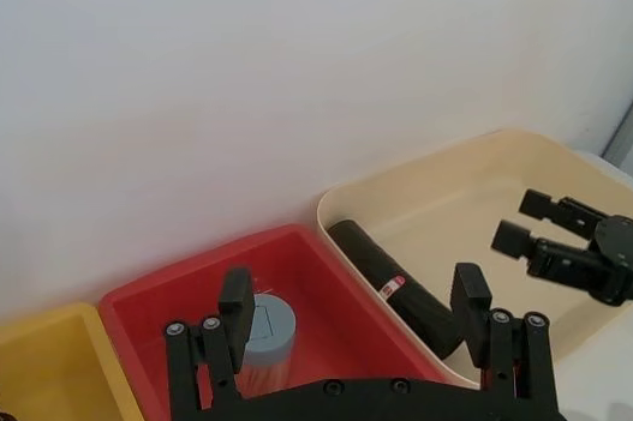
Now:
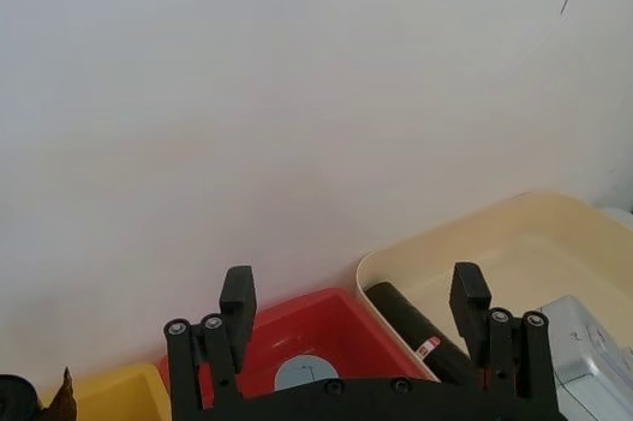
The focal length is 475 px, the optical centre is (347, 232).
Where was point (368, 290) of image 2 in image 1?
[330, 229]
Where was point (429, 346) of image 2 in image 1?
[393, 285]
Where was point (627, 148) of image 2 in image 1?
[602, 86]
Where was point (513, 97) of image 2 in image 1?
[490, 19]
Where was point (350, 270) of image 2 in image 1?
[309, 206]
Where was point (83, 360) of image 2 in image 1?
[7, 301]
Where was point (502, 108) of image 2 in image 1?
[478, 31]
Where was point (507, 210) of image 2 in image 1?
[478, 147]
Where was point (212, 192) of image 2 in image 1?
[148, 110]
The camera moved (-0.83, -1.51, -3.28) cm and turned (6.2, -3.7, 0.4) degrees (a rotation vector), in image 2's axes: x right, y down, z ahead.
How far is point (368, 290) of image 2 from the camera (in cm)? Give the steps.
Same point in image 1: (330, 229)
Lens distortion: small
Corrected for the turn = (330, 229) rotated by (-6.2, 3.7, -0.4) degrees = (361, 281)
Disparity in y = 281 - 290 = -9 px, too small to triangulate
Depth by eye: about 51.3 cm
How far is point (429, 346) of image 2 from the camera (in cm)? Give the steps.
Same point in image 1: (393, 285)
Lens distortion: small
Corrected for the turn = (393, 285) rotated by (-6.2, 3.7, -0.4) degrees = (426, 338)
Disparity in y = 338 - 346 = -8 px, too small to triangulate
Depth by eye: about 44.8 cm
